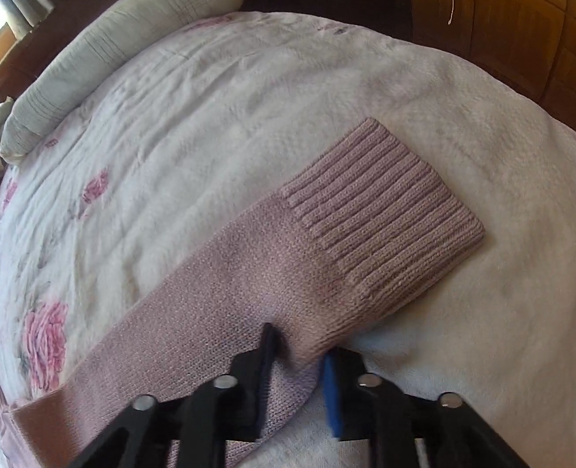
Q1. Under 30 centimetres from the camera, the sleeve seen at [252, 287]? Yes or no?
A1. yes

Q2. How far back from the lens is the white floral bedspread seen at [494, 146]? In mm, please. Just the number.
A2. 132

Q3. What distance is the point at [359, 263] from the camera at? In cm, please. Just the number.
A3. 11.8

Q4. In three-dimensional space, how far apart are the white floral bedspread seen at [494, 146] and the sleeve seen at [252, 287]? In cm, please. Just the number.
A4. 17.4

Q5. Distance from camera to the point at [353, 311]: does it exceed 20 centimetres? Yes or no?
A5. no

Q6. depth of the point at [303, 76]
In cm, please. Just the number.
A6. 23.2

